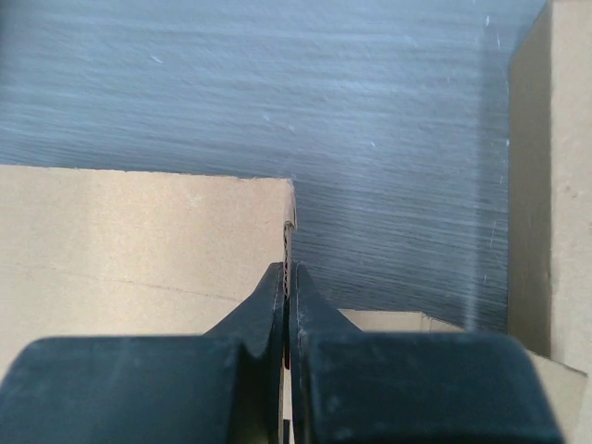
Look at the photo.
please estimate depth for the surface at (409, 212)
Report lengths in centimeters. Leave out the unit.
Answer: 23.2
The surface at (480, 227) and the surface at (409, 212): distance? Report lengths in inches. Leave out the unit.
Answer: 1.7
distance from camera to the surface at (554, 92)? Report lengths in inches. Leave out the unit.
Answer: 6.6
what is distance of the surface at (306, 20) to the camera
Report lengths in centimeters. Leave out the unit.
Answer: 26.6
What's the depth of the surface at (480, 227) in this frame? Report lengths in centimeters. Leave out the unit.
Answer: 22.2
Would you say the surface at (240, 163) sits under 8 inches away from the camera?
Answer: No
